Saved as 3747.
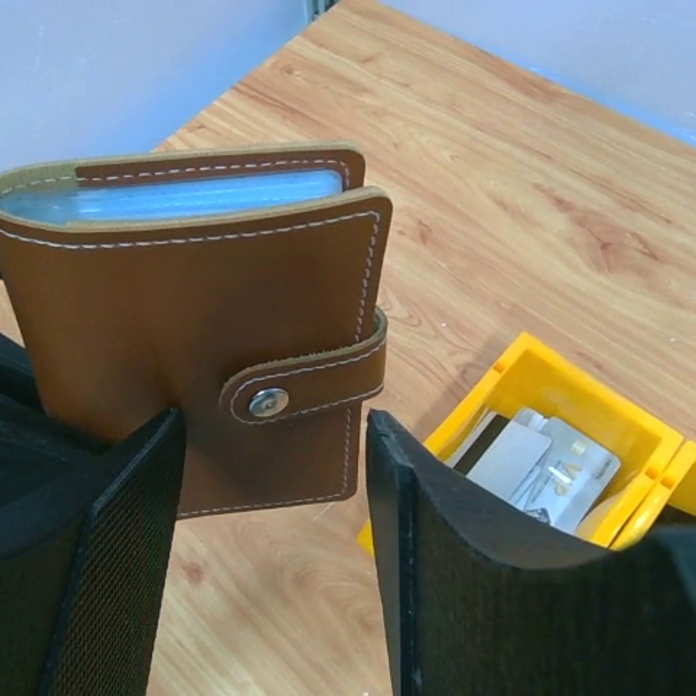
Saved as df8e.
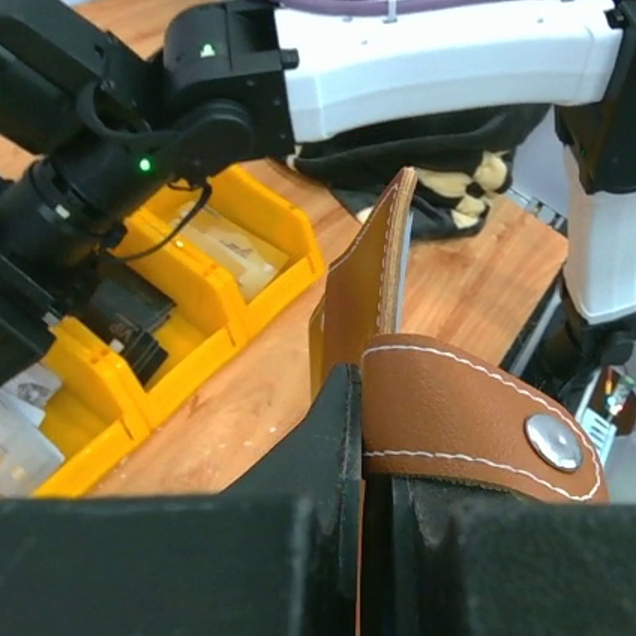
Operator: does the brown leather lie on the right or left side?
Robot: Right
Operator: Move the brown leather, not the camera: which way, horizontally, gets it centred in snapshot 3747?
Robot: Right
